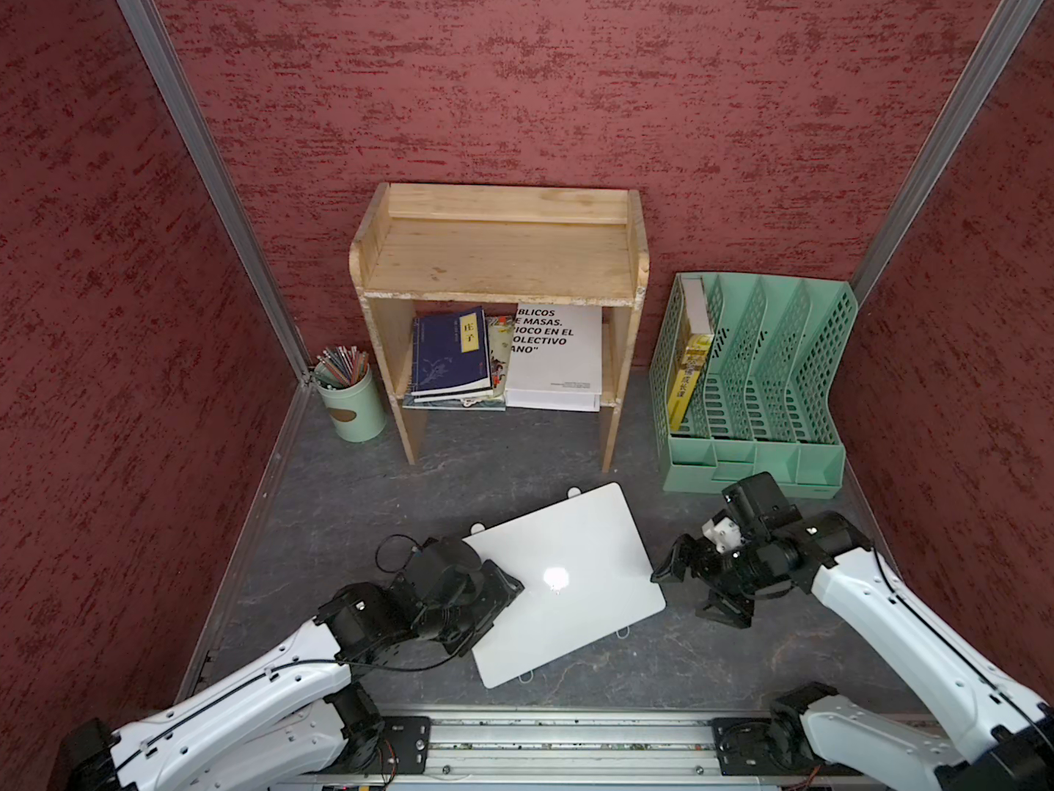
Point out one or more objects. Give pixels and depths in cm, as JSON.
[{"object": "metal base rail", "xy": [402, 766], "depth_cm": 73.8}, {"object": "green pencil cup", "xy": [362, 420], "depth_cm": 106.3}, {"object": "yellow book", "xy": [679, 409], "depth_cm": 106.1}]
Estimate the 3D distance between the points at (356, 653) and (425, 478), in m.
0.554
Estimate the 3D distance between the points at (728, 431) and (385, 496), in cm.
71.2
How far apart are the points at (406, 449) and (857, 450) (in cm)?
92.6
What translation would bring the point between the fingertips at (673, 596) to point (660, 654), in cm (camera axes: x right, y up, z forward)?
-0.3, -11.6, 6.8
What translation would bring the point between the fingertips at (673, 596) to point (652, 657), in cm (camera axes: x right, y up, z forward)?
-1.6, -11.9, 6.7
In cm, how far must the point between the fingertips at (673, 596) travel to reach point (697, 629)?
14.0
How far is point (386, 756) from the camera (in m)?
0.741
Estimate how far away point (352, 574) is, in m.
0.933
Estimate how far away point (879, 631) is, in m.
0.492
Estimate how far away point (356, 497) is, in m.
1.016
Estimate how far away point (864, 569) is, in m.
0.524
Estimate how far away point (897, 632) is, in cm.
47.5
